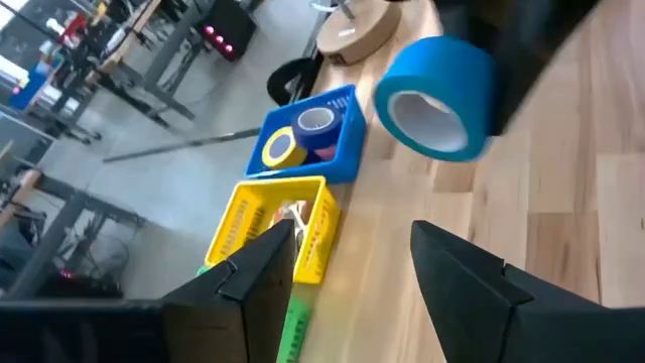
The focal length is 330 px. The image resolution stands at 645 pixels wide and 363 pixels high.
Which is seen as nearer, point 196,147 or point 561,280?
point 561,280

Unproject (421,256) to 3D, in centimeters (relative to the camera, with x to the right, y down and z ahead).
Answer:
(2.8, 2.1, 9.6)

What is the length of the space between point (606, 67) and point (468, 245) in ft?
1.020

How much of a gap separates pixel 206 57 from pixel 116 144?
165.7 cm

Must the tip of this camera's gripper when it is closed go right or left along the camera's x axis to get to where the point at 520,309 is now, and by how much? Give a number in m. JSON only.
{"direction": "right", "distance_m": 0.024}

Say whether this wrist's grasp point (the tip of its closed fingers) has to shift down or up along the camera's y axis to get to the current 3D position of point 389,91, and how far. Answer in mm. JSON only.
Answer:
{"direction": "up", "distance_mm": 64}

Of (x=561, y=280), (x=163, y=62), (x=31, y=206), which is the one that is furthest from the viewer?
(x=163, y=62)

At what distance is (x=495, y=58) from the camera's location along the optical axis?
0.447 feet

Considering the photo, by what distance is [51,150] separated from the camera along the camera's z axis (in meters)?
3.972

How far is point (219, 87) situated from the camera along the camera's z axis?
122.94 inches

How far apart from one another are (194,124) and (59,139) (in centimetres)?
231.6

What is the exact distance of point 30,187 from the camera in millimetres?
2551

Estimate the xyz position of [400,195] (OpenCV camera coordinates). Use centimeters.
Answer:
(8.0, 1.1, 34.6)

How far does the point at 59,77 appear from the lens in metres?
3.250

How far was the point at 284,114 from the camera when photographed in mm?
463

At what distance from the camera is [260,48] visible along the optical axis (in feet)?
9.771

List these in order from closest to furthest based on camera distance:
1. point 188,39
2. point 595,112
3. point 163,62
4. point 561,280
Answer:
point 561,280, point 595,112, point 163,62, point 188,39

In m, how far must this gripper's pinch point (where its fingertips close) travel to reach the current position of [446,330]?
0.039

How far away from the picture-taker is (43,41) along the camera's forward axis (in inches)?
120.90

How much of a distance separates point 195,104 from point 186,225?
1.540 meters

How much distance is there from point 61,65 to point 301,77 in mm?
3807

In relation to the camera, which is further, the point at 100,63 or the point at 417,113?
the point at 100,63

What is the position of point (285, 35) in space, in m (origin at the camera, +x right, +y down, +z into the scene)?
(-0.335, -1.268, 2.773)

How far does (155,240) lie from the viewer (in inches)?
95.11

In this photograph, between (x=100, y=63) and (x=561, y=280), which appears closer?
(x=561, y=280)

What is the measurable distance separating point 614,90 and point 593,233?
0.129 metres

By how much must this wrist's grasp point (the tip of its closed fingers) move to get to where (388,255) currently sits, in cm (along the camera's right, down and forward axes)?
(5.2, 5.0, 21.0)
